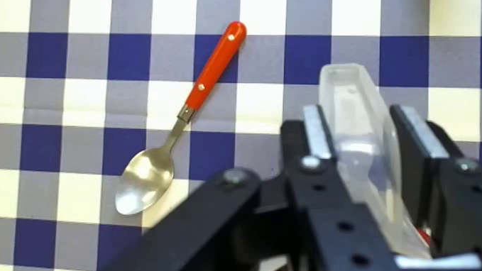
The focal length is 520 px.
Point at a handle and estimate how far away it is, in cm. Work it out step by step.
Position in the image: (236, 32)
Opposite edges: (188, 108), (242, 23)
Size in the image = √((242 − 188)² + (108 − 23)²) = 101 px
Actual size ≈ 9.1 cm
Distance from the camera = focal length × actual size / size in the image = 520 × 9.1 / 101 = 46.9 cm
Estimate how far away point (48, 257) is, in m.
0.495
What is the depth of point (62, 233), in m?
0.494
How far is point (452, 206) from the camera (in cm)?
11.6
